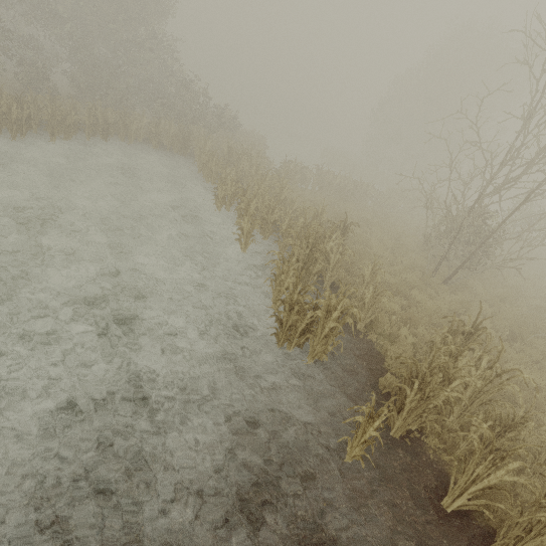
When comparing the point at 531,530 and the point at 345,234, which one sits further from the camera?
the point at 345,234

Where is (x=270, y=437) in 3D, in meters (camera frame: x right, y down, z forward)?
(-0.04, 2.66, 5.05)

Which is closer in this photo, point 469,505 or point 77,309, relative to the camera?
point 469,505

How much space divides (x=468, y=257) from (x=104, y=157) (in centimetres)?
1754

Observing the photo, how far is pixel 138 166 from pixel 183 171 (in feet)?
8.38

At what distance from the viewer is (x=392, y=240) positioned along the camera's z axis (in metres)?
16.5

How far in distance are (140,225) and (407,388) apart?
30.9 feet

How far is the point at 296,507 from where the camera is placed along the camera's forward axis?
166 inches

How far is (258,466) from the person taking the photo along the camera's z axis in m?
4.59

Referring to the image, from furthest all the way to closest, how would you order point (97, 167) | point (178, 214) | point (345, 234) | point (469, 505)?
point (97, 167)
point (178, 214)
point (345, 234)
point (469, 505)

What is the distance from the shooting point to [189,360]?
6.10m

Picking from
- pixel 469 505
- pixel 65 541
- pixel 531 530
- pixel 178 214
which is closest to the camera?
pixel 65 541

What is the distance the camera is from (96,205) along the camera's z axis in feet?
37.2

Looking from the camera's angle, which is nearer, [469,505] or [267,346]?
[469,505]

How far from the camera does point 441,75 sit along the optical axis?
33.5 m

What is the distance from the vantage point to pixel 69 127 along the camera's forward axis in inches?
688

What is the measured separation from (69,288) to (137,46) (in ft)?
80.0

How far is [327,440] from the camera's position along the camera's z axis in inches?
207

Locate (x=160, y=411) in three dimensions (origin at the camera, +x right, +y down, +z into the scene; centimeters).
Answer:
(-178, 220, 498)
